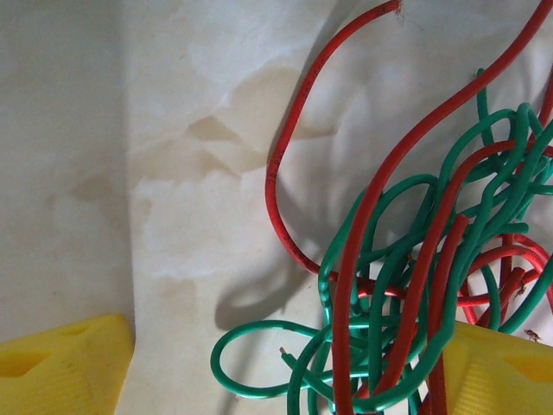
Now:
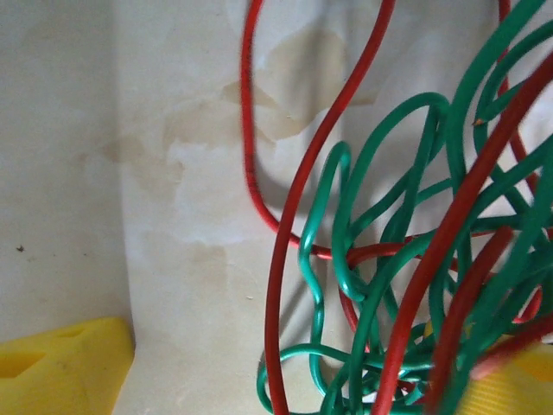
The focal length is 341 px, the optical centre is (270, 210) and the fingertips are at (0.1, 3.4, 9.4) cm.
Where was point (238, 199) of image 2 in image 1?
[205, 232]
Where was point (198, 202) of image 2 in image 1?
[167, 236]
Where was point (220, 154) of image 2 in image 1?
[187, 189]
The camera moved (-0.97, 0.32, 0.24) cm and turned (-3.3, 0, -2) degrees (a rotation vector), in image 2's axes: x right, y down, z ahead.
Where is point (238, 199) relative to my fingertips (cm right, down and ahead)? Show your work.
Same point in image 1: (205, 232)
Lens distortion: small
With the camera's turn undone = (205, 232) rotated by (3.3, 0, 2) degrees = (205, 210)
Shift in x = 205 - 238 = -33 px
Pixels from centre = 205 - 270 = -65 px
Depth = (focal length * move right - pixels from centre * move ahead) / shift = (341 * (-0.97) - (-65) * 0.24) / (-33) = (-330.77 - (-15.6)) / (-33) = -315.17 / (-33) = 9.6 cm
Right of the camera = (x - centre x) * depth / focal length = (238 - 270) * 9.6 / 341 = -0.9 cm
Down from the camera = (y - centre y) * depth / focal length = (199 - 210) * 9.6 / 341 = -0.3 cm
Offset = (right, down, depth) - fingertips = (-0.9, -0.3, 9.6) - (0.1, 3.4, 9.4) = (-1.0, -3.7, 0.2) cm
Between the fingers? no
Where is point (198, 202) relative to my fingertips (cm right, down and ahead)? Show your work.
Same point in image 1: (167, 236)
Lens distortion: small
With the camera's turn undone = (167, 236) rotated by (3.3, 0, 2) degrees = (167, 213)
Shift in x = 167 - 198 = -31 px
Pixels from centre = 167 - 270 = -103 px
Depth = (focal length * move right - pixels from centre * move ahead) / shift = (341 * (-0.97) - (-103) * 0.24) / (-31) = (-330.77 - (-24.72)) / (-31) = -306.05 / (-31) = 9.9 cm
Right of the camera = (x - centre x) * depth / focal length = (198 - 270) * 9.9 / 341 = -2.1 cm
Down from the camera = (y - centre y) * depth / focal length = (202 - 210) * 9.9 / 341 = -0.2 cm
Offset = (right, down, depth) - fingertips = (-2.1, -0.2, 9.9) - (0.1, 3.4, 9.4) = (-2.2, -3.6, 0.5) cm
Between the fingers? no
